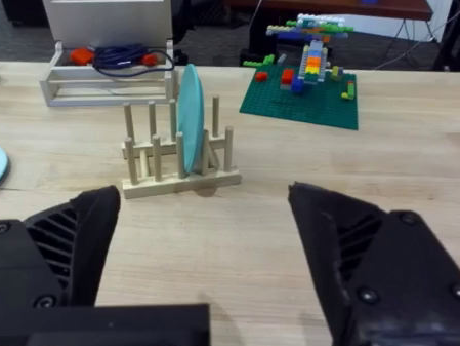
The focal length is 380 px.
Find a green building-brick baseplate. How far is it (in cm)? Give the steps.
Position in the image: (317, 107)
Opposite edges: (250, 86), (357, 102)
Span in the image = √((357 - 250)² + (102 - 86)²) = 108 px
Physical span ≈ 15.9 cm
Distance = focal length × physical span / span in the image = 380 × 15.9 / 108 = 55.9 cm
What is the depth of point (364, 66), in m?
2.524
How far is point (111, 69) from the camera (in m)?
0.541
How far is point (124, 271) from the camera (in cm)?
33.2
